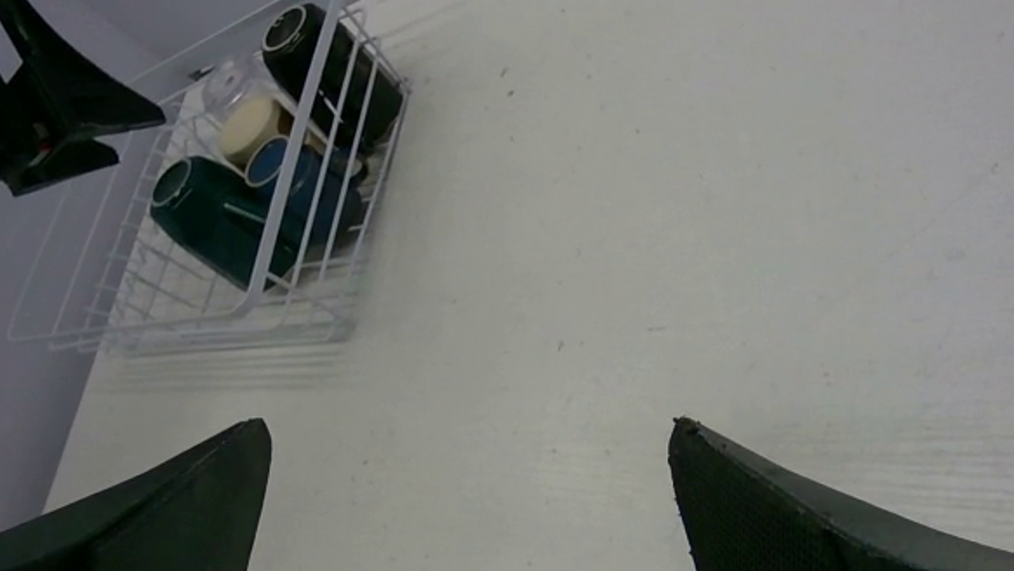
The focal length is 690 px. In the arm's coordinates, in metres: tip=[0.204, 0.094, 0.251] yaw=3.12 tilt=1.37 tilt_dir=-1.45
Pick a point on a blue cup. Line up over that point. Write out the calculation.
Blue cup: pixel (261, 174)
Going straight down, the gripper lands at: (764, 543)
Gap right in the image ~ -0.302 m
Gap up in the image ~ 0.295 m
Image right, in the arm's axes = (cos(yaw), sin(yaw)) = (cos(3.12), sin(3.12)) = (-1.000, 0.022)
Image up, in the arm's axes = (-sin(yaw), cos(yaw)) = (-0.022, -1.000)
Move = gap right * image right + gap up * image up = -0.302 * (-1.000, 0.022) + 0.295 * (-0.022, -1.000) = (0.296, -0.302) m
New position = tip + move = (0.204, 0.094) + (0.296, -0.302) = (0.500, -0.208) m
Distance to move = sqrt(0.296**2 + (-0.302)**2) = 0.423 m
Lined up to begin with (within 0.02 m)? 0.423 >= 0.02, so no
